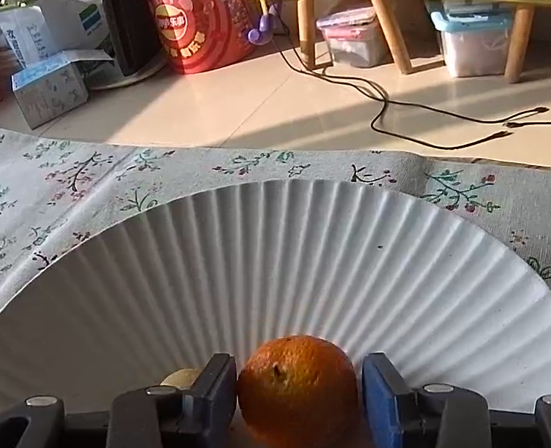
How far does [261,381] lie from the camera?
0.14m

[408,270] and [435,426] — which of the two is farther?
[408,270]

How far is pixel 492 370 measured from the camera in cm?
13.8

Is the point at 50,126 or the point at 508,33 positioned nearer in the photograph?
the point at 508,33

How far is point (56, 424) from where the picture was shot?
0.276 feet

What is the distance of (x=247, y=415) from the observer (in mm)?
146

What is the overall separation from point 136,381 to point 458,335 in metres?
0.11

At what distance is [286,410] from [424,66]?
3.319 ft

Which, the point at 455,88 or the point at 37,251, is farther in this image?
the point at 455,88

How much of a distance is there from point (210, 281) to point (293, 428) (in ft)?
0.23

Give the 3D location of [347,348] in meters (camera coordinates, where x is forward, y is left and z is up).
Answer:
(0.171, -0.023, -0.040)

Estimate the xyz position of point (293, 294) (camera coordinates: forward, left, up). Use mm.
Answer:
(186, -6, -24)

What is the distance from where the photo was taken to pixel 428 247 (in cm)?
17.1

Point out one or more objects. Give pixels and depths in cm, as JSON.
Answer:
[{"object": "white ribbed plate", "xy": [316, 254], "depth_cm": 19.0}, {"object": "rough mandarin", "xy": [297, 392], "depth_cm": 14.0}]

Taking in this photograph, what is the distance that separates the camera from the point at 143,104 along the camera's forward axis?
1.21 metres

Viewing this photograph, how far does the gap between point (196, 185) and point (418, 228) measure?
0.479ft

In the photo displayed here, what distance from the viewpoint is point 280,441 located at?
143 mm

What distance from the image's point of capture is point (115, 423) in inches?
3.45
